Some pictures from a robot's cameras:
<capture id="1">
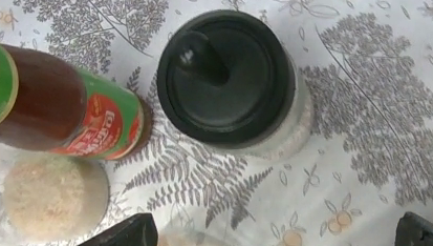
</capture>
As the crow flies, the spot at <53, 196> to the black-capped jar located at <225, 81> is 0.16 metres.
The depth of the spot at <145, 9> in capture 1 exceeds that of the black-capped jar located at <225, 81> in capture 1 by 0.15 metres.
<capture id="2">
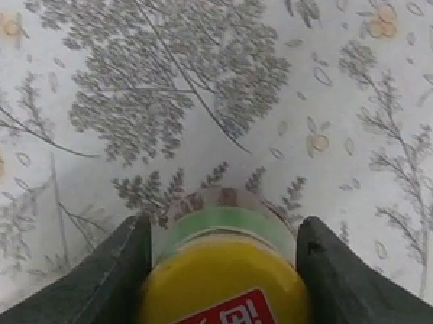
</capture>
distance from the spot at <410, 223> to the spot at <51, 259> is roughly 0.17 metres
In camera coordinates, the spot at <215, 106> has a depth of 0.30 metres.
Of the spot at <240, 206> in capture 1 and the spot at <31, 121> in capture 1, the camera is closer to the spot at <31, 121> in capture 1.
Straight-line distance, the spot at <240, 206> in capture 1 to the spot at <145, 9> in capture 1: 0.16 metres.
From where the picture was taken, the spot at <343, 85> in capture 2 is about 0.30 metres away.
